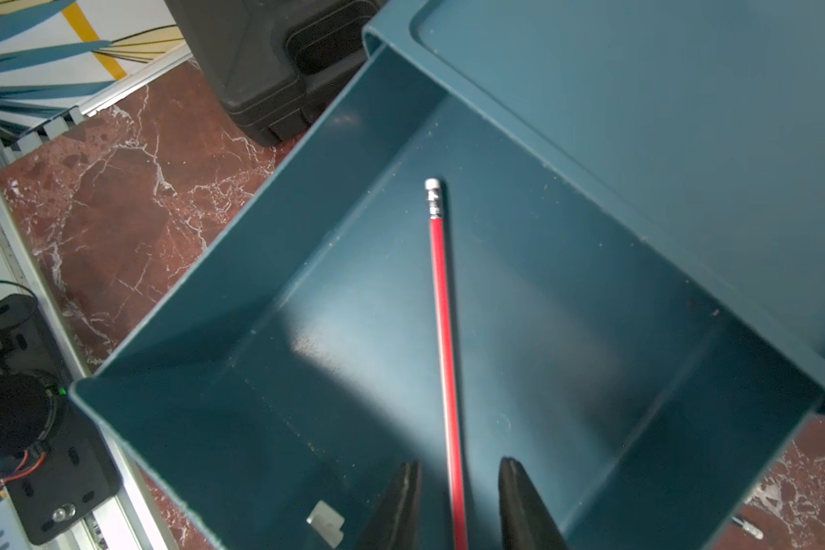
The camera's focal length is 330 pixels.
Lateral offset direction of the open drawer seen at (223, 304) relative to the TCP: left or right? Answer in a sentence.
=> Relative to my fingers, the open drawer seen at (223, 304) is on my left.
Please tell me the depth of the open drawer seen at (223, 304) as seen from the camera. Roughly is fine. Answer in a sentence.
=> Along the camera's viewing axis, the open drawer seen at (223, 304) is 140 mm out.
